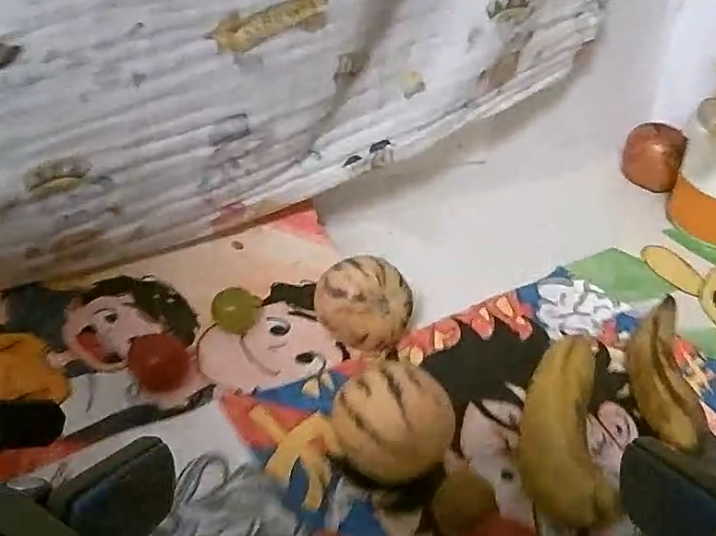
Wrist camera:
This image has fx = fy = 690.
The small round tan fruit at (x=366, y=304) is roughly 53 mm across.
